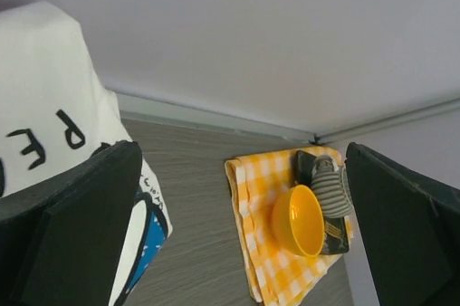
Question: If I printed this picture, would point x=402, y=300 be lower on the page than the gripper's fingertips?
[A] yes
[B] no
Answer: A

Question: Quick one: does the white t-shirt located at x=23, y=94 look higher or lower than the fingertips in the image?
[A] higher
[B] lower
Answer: A

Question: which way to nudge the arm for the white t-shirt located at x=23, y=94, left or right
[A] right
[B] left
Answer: B

